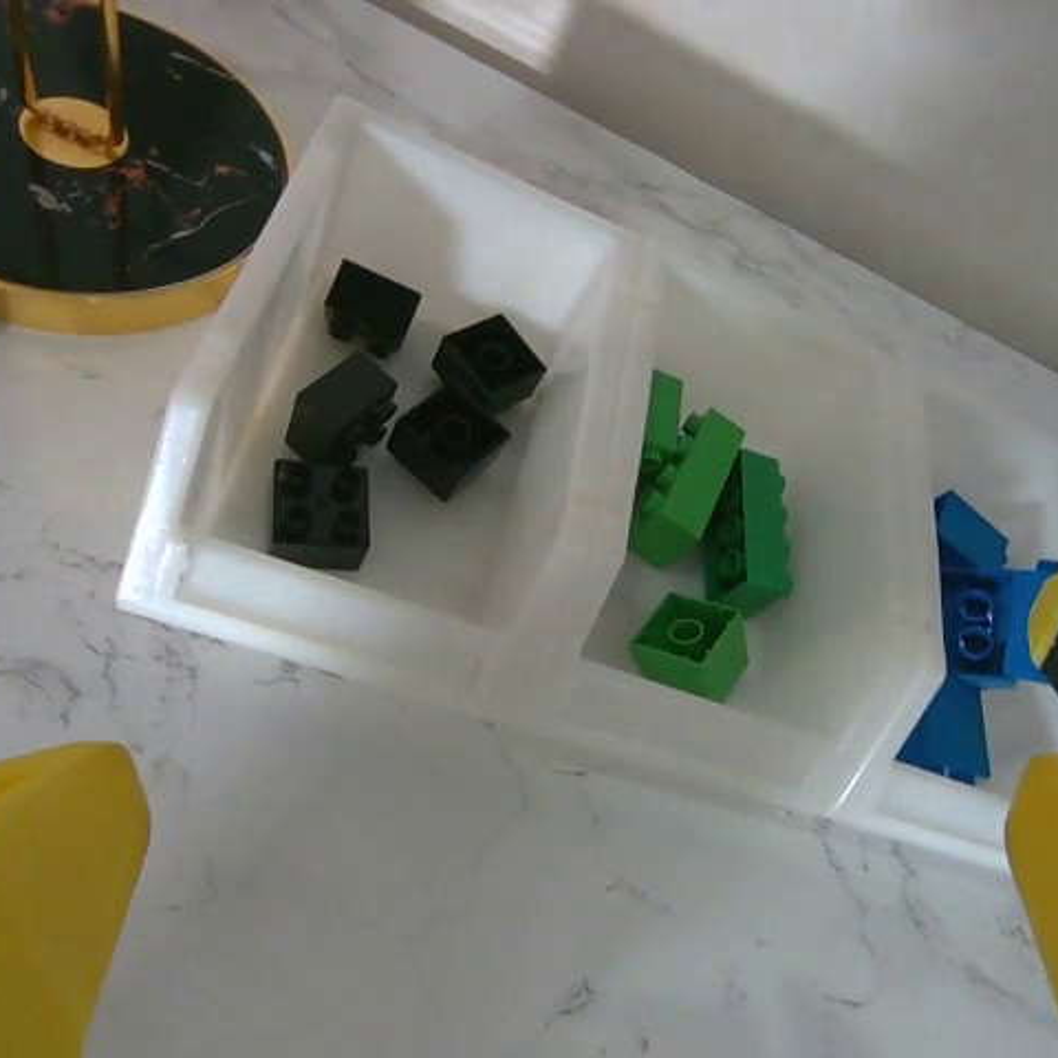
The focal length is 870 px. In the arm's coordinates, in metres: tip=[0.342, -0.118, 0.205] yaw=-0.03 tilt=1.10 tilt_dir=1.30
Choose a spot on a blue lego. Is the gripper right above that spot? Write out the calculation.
Blue lego: at (946, 743)
Going straight down, the gripper lands at: (292, 930)
Gap right in the picture ~ 0.232 m
Gap up in the picture ~ 0.075 m
Picture right, in the arm's axes = (cos(yaw), sin(yaw)) = (cos(-0.03), sin(-0.03)) = (1.000, -0.030)
Picture up, in the arm's axes = (-sin(yaw), cos(yaw)) = (0.030, 1.000)
Move = gap right * picture right + gap up * picture up = 0.232 * (1.000, -0.030) + 0.075 * (0.030, 1.000) = (0.234, 0.068) m
Target = tip + move = (0.342, -0.118) + (0.234, 0.068) = (0.576, -0.050) m
Length of the move = sqrt(0.234**2 + 0.068**2) = 0.244 m
Lined up (within 0.02 m)? 0.244 >= 0.02, so no
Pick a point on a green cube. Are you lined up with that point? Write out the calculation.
Green cube: at (691, 649)
Going straight down, the gripper lands at: (292, 930)
Gap right in the picture ~ 0.123 m
Gap up in the picture ~ 0.100 m
Picture right, in the arm's axes = (cos(yaw), sin(yaw)) = (cos(-0.03), sin(-0.03)) = (1.000, -0.030)
Picture up, in the arm's axes = (-sin(yaw), cos(yaw)) = (0.030, 1.000)
Move = gap right * picture right + gap up * picture up = 0.123 * (1.000, -0.030) + 0.100 * (0.030, 1.000) = (0.126, 0.096) m
Target = tip + move = (0.342, -0.118) + (0.126, 0.096) = (0.468, -0.022) m
Length of the move = sqrt(0.126**2 + 0.096**2) = 0.158 m
Lined up (within 0.02 m)? 0.158 >= 0.02, so no
